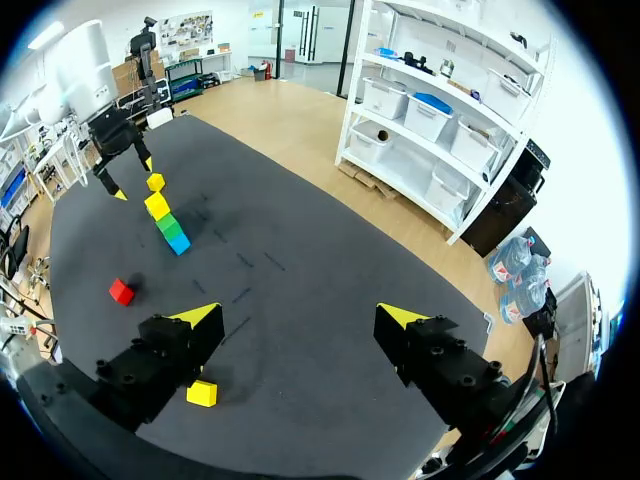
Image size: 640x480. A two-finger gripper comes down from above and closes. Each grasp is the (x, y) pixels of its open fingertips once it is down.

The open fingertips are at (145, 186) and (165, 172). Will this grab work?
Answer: No

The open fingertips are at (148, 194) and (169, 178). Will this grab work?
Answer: Yes

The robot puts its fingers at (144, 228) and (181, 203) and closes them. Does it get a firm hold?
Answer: Yes

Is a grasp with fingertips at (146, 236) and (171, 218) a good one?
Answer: No

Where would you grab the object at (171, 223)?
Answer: [[151, 228], [177, 209]]

